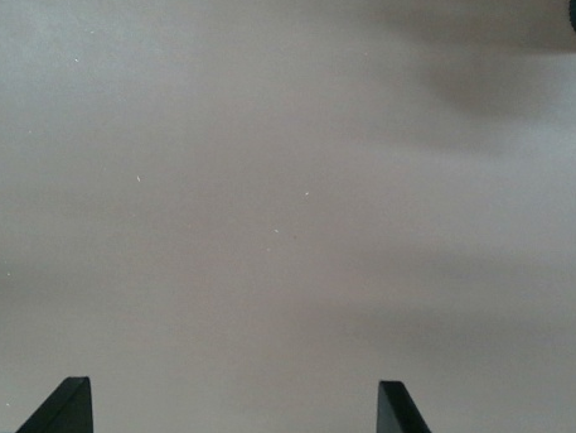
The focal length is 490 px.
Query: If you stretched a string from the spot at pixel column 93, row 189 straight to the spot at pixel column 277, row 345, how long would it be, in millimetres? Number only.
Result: 283
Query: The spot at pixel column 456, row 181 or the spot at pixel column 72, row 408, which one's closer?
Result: spot at pixel column 72, row 408
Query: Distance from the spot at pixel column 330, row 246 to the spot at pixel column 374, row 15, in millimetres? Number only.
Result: 260
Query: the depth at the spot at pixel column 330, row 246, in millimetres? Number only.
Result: 572
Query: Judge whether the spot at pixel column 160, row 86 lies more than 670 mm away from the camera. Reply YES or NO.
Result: NO
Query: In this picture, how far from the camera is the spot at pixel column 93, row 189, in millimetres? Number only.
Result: 549
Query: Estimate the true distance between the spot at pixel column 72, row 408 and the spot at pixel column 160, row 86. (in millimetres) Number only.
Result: 452
